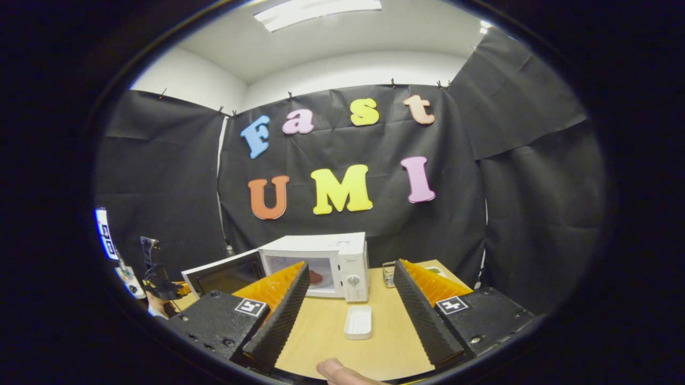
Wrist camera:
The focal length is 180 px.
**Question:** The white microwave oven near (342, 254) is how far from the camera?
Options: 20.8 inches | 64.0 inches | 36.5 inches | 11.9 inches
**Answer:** 20.8 inches

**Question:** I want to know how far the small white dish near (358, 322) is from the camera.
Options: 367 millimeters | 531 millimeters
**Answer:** 367 millimeters

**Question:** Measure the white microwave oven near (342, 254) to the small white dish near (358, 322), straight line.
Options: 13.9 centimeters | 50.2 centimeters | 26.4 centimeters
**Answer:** 26.4 centimeters

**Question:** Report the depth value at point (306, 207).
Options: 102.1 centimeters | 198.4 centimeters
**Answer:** 102.1 centimeters

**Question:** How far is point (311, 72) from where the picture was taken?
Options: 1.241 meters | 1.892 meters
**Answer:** 1.241 meters

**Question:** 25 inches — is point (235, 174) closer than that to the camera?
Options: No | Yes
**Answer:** No

